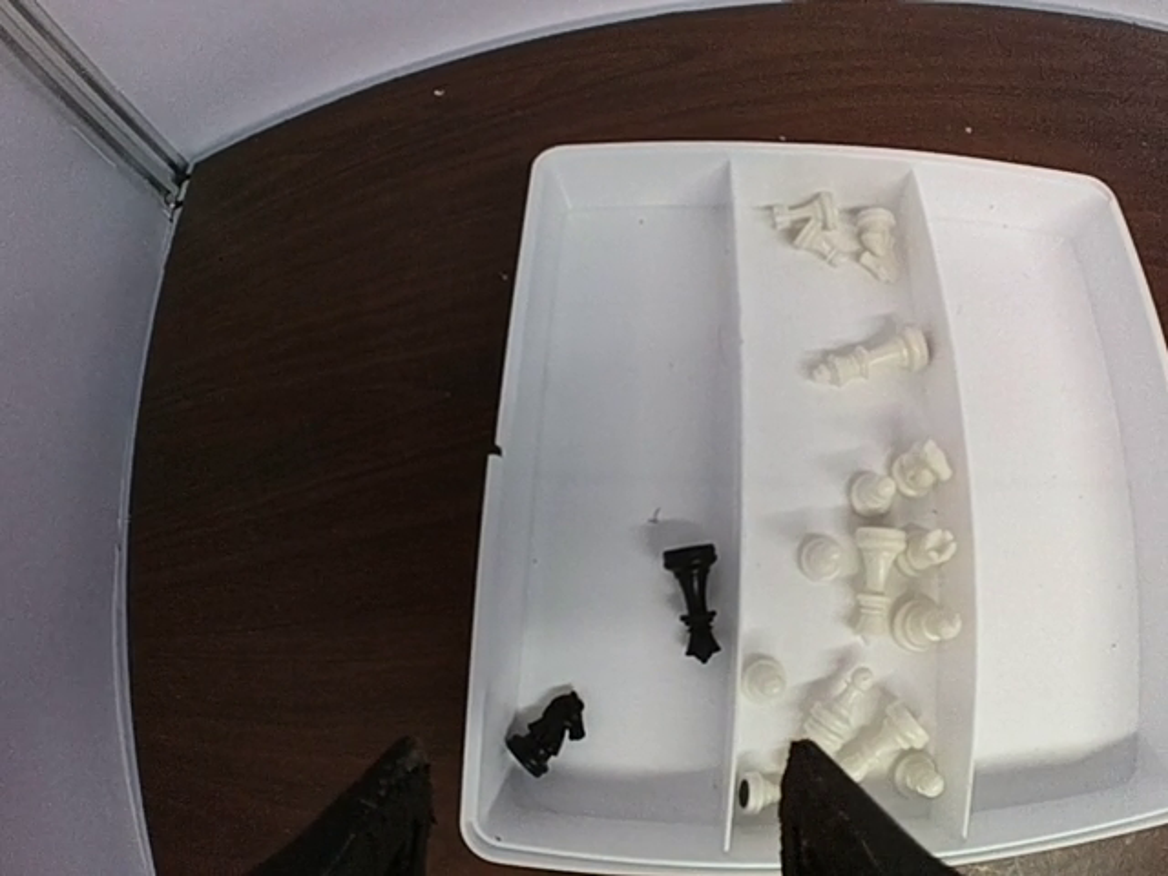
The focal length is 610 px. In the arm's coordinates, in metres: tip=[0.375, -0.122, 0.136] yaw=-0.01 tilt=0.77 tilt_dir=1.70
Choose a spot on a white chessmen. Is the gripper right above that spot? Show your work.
White chessmen: pixel (906, 351)
Spot straight below the gripper: (653, 714)
Gap right in the picture ≈ 0.106 m
Gap up in the picture ≈ 0.132 m
Picture right, in the arm's axes = (cos(yaw), sin(yaw)) = (cos(-0.01), sin(-0.01)) = (1.000, -0.010)
Picture up, in the arm's axes = (-sin(yaw), cos(yaw)) = (0.010, 1.000)
Move = gap right × picture right + gap up × picture up = 0.106 × (1.000, -0.010) + 0.132 × (0.010, 1.000) = (0.107, 0.131) m
New position = tip + move = (0.375, -0.122) + (0.107, 0.131) = (0.482, 0.009) m
Length of the move = √(0.107² + 0.131²) = 0.169 m
Lined up (within 0.02 m)? 0.169 ≥ 0.02, so no
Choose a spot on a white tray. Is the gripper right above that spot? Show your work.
White tray: pixel (663, 418)
Spot straight below the gripper: (653, 714)
Gap right in the picture ≈ 0.006 m
Gap up in the picture ≈ 0.111 m
Picture right, in the arm's axes = (cos(yaw), sin(yaw)) = (cos(-0.01), sin(-0.01)) = (1.000, -0.010)
Picture up, in the arm's axes = (-sin(yaw), cos(yaw)) = (0.010, 1.000)
Move = gap right × picture right + gap up × picture up = 0.006 × (1.000, -0.010) + 0.111 × (0.010, 1.000) = (0.007, 0.111) m
New position = tip + move = (0.375, -0.122) + (0.007, 0.111) = (0.382, -0.011) m
Length of the move = √(0.007² + 0.111²) = 0.111 m
Lined up (within 0.02 m)? 0.111 ≥ 0.02, so no
